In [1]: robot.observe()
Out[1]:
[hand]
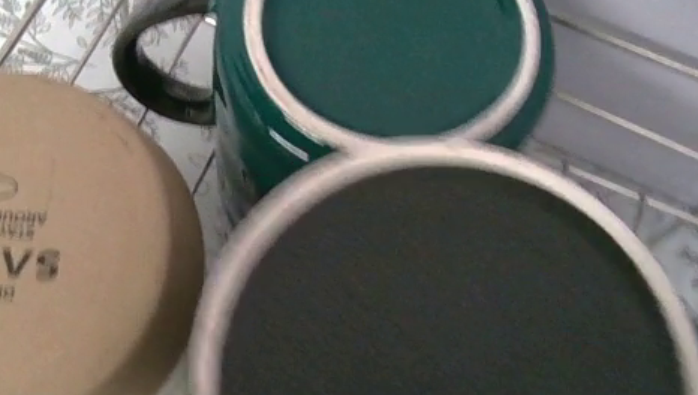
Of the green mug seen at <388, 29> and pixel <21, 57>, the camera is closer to the green mug seen at <388, 29>.
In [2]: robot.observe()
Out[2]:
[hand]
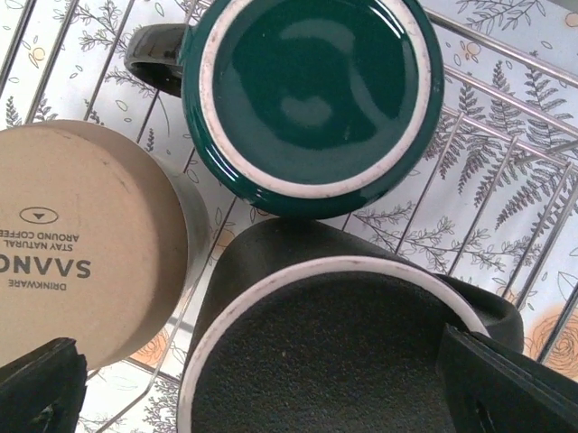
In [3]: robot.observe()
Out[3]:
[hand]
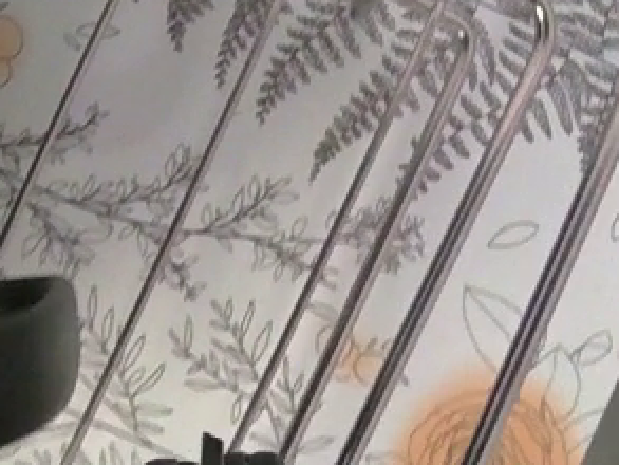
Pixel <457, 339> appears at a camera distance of 22 cm.
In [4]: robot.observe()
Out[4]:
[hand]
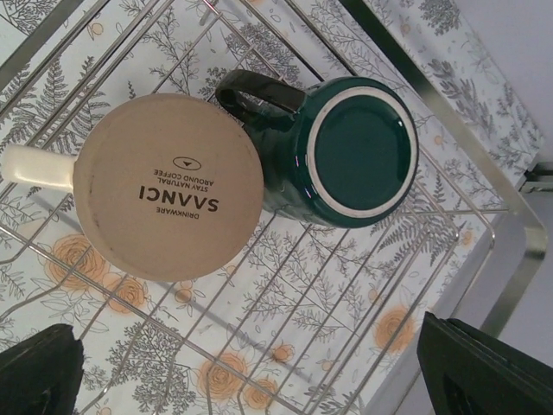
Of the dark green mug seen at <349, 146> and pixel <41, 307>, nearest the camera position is the dark green mug seen at <349, 146>.
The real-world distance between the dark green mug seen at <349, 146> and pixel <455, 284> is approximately 27 cm.
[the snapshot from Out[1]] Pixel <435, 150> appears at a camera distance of 11 cm.
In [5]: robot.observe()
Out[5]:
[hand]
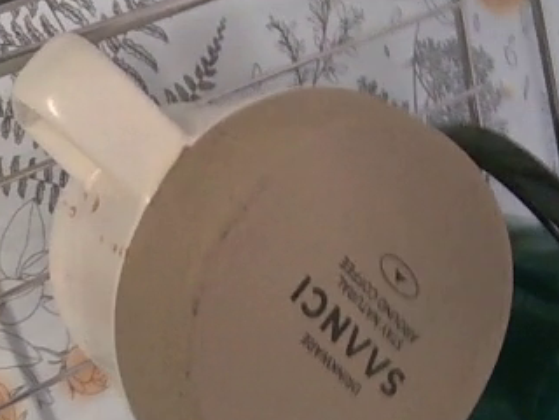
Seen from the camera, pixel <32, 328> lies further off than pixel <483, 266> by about 6 cm.
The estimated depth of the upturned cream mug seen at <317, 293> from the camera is 15 cm.
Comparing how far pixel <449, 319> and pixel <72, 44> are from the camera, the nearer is pixel <72, 44>.
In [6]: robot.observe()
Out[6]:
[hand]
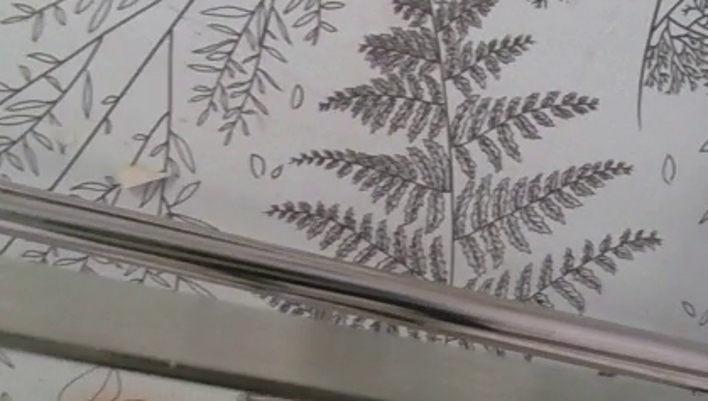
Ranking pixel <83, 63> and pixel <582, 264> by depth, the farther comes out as pixel <582, 264>.
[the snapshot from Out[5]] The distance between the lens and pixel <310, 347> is 15 cm.
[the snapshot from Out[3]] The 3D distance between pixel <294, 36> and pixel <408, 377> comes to 8 cm.
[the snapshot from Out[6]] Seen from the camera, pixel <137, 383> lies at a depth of 16 cm.
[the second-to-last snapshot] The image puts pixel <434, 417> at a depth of 17 cm.
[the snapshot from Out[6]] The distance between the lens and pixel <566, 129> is 17 cm.
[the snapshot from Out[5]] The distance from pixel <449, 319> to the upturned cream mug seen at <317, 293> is 4 cm.
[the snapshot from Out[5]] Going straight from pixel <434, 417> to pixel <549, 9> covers 21 cm.
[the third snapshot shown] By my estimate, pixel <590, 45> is 22 cm from the camera.
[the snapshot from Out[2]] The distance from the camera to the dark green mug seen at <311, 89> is 12 cm.
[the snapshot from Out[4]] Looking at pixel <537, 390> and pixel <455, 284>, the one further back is pixel <455, 284>.
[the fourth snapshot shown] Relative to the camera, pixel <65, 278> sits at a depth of 24 cm.
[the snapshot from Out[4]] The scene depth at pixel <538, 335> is 36 cm.
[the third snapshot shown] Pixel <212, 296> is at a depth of 21 cm.
